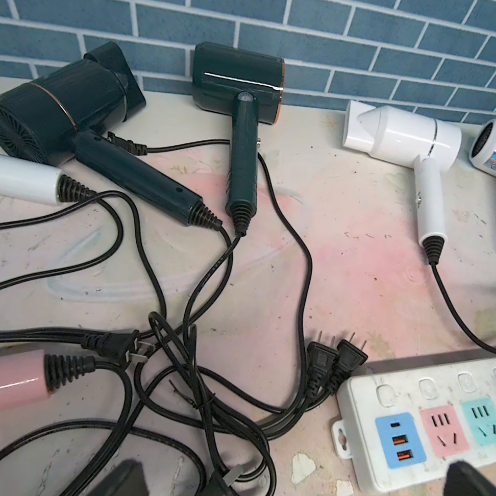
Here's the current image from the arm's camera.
Question: Is the power strip on the left or right of the gripper as seen in the photo? Answer in a sentence.
Answer: From the hand's current position, the power strip is to the right.

Question: Would the hand remain short of the power strip following a 7 in forward move along its axis? True or false?
Answer: false

Question: Is the black plug near (353, 357) rightward of where the gripper currently is? True or false?
Answer: true

Question: What's the forward offset of the black plug near (353, 357) from the fingertips along the tool axis in inches? Round it. Answer in a sentence.
Answer: The approach depth from the fingertips to the black plug near (353, 357) is about 7 in.

